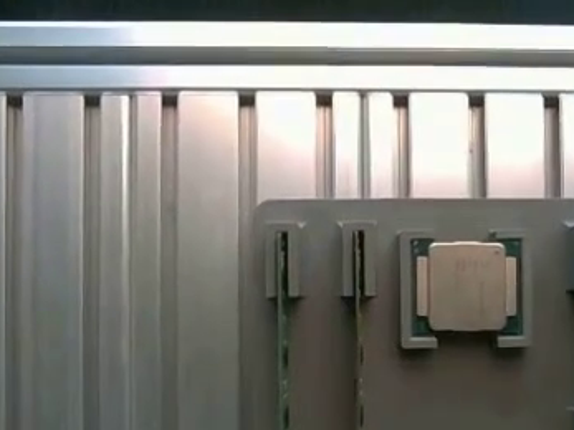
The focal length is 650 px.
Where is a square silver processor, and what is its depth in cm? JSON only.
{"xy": [465, 277], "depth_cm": 31.7}
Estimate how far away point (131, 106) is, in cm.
33.7
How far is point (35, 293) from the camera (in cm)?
33.1
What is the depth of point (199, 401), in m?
0.331
